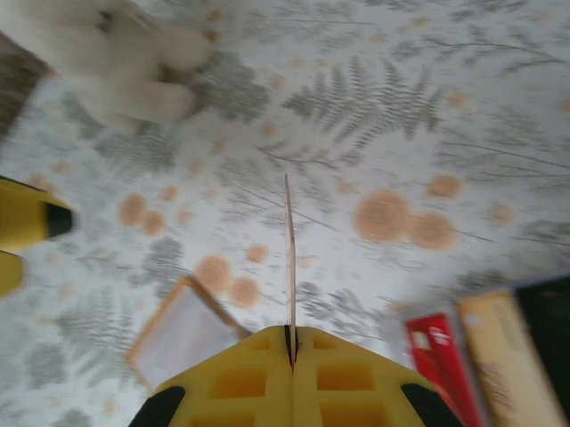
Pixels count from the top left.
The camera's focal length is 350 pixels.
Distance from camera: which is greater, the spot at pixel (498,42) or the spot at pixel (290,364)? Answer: The spot at pixel (498,42)
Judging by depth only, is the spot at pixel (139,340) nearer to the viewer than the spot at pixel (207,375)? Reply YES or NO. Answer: NO
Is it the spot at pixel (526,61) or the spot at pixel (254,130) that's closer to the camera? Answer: The spot at pixel (526,61)
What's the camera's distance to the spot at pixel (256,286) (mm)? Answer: 322 millimetres
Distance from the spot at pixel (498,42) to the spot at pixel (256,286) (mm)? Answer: 304 millimetres
